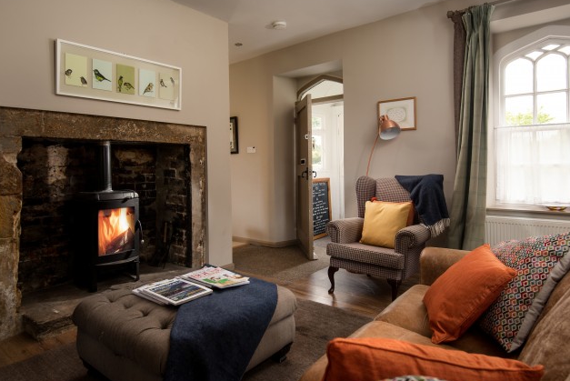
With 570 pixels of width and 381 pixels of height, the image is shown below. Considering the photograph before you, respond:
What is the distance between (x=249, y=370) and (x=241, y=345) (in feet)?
1.13

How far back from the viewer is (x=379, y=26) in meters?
4.01

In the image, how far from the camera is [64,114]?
110 inches

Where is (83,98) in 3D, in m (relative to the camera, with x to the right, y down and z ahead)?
(-1.54, -0.70, 2.88)

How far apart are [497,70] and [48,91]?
3.88 meters

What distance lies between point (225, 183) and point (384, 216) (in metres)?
1.70

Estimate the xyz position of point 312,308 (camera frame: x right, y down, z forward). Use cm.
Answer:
(22, 93, 288)

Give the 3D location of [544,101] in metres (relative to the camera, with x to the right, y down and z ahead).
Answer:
(2.39, -0.82, 3.28)

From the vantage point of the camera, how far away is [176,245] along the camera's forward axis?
3.90 meters

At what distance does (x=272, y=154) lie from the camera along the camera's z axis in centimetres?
520

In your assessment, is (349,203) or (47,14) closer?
(47,14)

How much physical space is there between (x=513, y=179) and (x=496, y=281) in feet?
8.09

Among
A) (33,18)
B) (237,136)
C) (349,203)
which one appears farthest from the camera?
(237,136)

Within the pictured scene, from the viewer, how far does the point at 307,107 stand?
14.7ft

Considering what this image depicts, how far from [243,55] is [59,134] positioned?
123 inches

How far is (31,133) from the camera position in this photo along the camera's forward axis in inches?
104

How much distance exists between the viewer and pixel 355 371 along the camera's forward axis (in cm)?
75

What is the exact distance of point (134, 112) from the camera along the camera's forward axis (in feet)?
10.5

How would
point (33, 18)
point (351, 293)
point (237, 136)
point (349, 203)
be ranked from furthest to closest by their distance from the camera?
point (237, 136)
point (349, 203)
point (351, 293)
point (33, 18)

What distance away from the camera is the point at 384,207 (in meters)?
3.31

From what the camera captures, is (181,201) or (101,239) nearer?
(101,239)

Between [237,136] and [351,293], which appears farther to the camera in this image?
[237,136]

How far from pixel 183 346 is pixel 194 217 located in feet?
7.42
